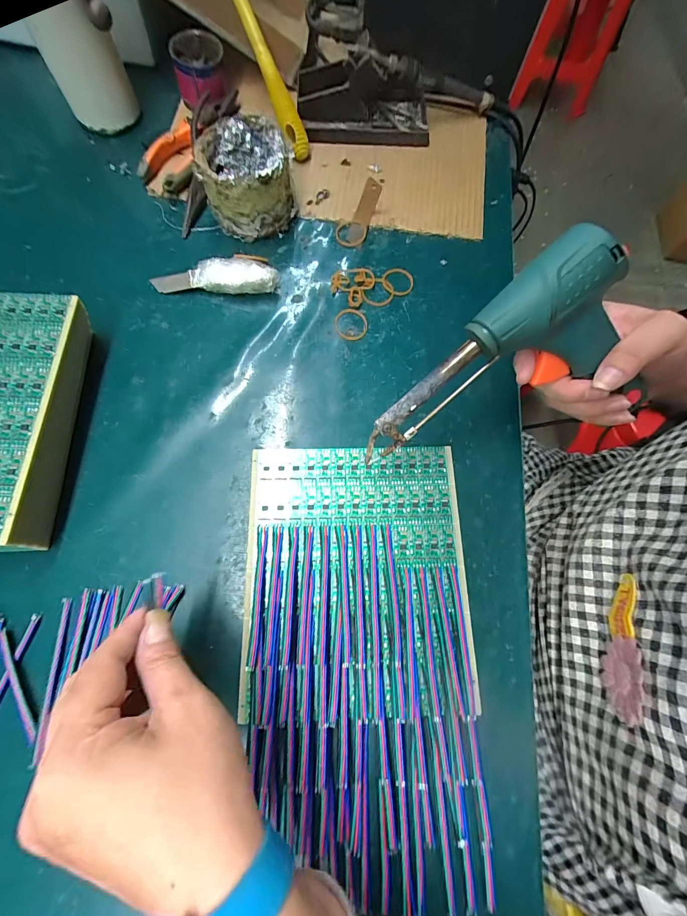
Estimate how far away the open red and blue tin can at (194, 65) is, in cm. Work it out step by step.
Edges: (192, 28), (211, 103)
Real size ≈ 8.5 cm
Size in pixels = √((211 - 192)² + (103 - 28)²) = 77 px
Focal length ≈ 370 px
Depth = focal length · real size / size in pixels = 370 · 8.5 / 77 = 40.8 cm
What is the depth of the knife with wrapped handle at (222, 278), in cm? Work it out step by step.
Edges: (150, 280), (279, 280)
Real size ≈ 12.2 cm
Size in pixels = 279 - 150 = 129 px
Depth = focal length · real size / size in pixels = 370 · 12.2 / 129 = 35.0 cm
